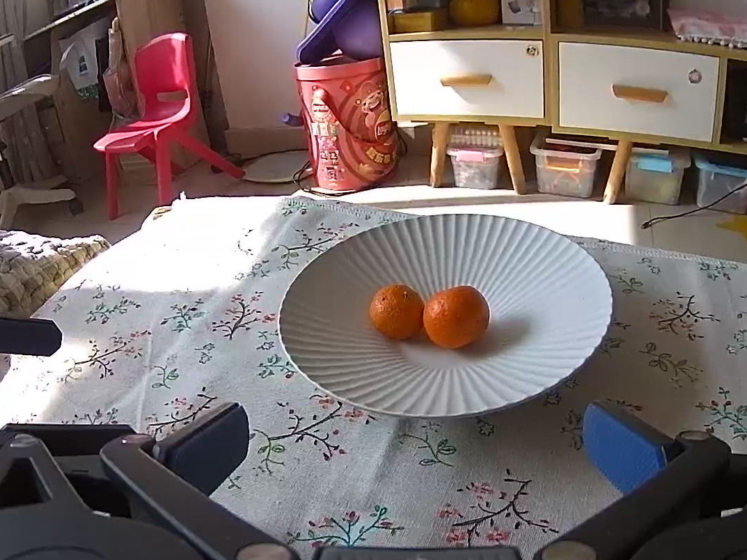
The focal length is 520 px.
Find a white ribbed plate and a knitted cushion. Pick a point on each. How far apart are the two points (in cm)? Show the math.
White ribbed plate: pixel (530, 257), depth ≈ 36.7 cm
Knitted cushion: pixel (2, 264), depth ≈ 41.4 cm
Offset in the image plane ≈ 51.5 cm
Depth offset = 41.4 - 36.7 = 4.7 cm
Distance = √(offset in the image plane² + depth offset²) = √(51.5² + 4.7²) = 51.7 cm
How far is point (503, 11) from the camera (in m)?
1.130
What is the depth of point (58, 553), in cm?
4.7
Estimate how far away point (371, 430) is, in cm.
28.4
